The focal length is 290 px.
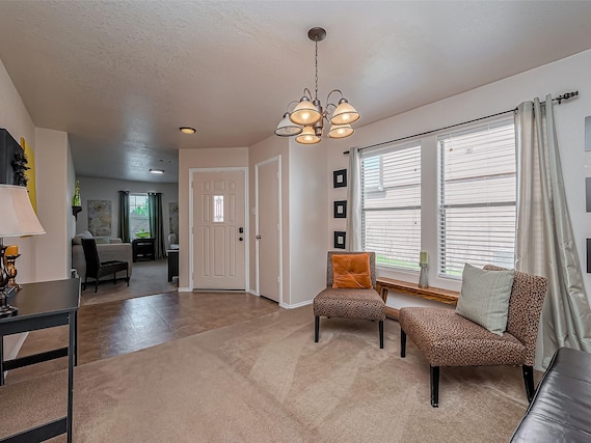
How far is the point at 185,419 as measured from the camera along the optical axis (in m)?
1.75

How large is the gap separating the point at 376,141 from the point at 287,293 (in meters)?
2.29

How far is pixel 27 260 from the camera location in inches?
125

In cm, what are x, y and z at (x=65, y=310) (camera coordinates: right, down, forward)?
(-116, 45, 152)

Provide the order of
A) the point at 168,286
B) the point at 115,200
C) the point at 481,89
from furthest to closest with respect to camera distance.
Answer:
the point at 115,200 > the point at 168,286 > the point at 481,89

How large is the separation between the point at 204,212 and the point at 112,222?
5.37 metres

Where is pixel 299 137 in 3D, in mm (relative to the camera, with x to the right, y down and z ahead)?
(38, -662, 2299)

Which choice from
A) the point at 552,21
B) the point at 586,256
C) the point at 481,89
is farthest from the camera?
the point at 481,89

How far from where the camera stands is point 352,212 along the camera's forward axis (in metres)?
3.73

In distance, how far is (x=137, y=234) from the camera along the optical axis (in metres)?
9.01

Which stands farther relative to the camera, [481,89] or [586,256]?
[481,89]

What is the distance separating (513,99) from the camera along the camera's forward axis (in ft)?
7.95

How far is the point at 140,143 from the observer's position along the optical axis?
459cm

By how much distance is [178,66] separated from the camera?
2302 millimetres

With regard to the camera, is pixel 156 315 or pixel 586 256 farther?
pixel 156 315

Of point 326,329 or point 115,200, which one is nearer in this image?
point 326,329

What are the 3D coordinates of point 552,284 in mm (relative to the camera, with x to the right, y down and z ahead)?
(1930, 476, 2123)

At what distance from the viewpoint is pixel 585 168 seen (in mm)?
2080

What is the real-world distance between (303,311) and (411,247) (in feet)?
5.12

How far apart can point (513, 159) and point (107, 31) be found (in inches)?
126

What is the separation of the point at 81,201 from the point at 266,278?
672 cm

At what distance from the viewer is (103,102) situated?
9.77 ft

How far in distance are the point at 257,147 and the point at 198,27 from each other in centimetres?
271
